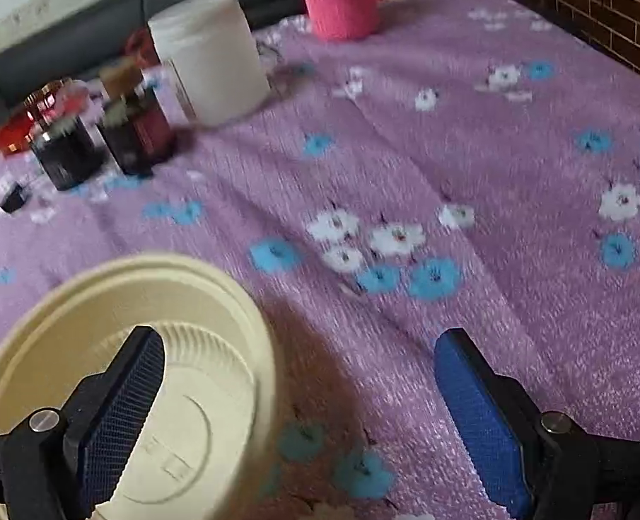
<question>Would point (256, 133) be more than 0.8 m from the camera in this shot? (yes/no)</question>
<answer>no</answer>
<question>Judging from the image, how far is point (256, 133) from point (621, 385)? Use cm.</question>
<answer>They're about 30.3 cm apart.</answer>
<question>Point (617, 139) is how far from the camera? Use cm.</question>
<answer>Approximately 22.0 cm.</answer>
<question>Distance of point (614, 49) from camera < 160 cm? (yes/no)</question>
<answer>yes</answer>
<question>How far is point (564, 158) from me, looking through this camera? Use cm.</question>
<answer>Roughly 22.6 cm from the viewpoint.</answer>
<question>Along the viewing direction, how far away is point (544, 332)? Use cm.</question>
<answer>16.5 cm.</answer>
